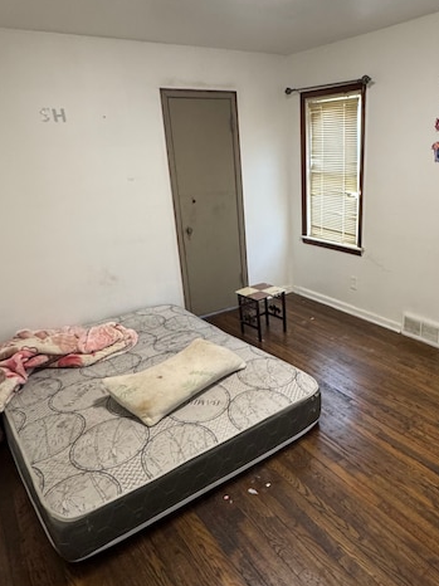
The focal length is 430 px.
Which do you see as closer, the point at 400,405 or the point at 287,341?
the point at 400,405

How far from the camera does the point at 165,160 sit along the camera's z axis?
375 cm

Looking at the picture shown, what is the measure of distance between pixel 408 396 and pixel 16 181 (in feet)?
10.2

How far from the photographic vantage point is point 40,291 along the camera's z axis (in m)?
3.48

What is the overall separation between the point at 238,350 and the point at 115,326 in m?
1.04

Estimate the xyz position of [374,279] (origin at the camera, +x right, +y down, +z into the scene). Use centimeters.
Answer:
(143, -12, 372)

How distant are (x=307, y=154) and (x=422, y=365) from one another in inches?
92.0

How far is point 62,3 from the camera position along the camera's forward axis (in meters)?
2.56

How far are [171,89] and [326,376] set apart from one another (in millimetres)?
2668

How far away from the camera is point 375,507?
75.3 inches

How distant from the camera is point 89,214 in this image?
11.7 feet

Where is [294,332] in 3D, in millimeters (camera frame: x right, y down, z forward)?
(706, 353, 3776)

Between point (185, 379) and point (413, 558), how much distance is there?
1.39 m

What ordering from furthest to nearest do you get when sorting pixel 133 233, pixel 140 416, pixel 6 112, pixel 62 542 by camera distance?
pixel 133 233, pixel 6 112, pixel 140 416, pixel 62 542

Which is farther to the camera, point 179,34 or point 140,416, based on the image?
point 179,34

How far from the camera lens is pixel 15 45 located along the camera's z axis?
307 cm

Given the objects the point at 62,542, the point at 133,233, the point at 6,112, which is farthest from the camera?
the point at 133,233

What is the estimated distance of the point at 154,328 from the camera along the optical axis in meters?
3.46

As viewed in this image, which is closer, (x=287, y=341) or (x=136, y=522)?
(x=136, y=522)

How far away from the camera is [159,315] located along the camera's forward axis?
3.71m

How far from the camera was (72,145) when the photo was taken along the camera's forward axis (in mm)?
3382

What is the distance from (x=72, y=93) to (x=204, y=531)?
3057mm

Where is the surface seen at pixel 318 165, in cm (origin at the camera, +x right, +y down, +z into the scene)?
(101, -127, 410)
